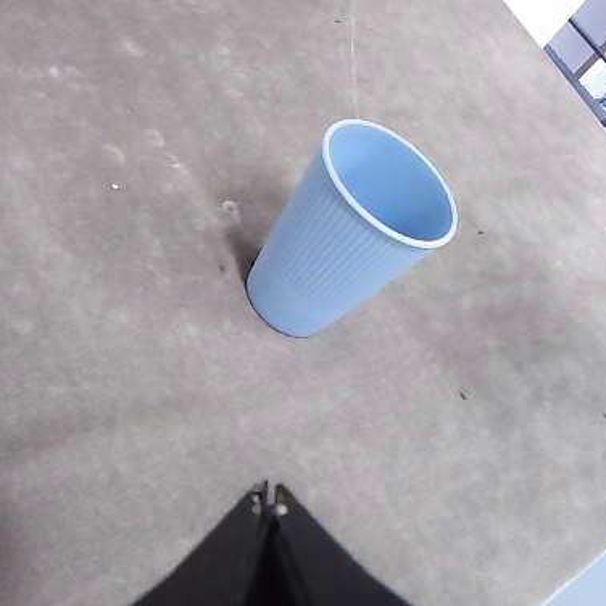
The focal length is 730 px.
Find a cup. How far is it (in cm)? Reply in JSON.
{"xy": [350, 255], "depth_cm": 35.7}
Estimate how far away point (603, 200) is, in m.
0.763
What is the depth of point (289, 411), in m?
0.400
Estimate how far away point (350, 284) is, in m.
0.378
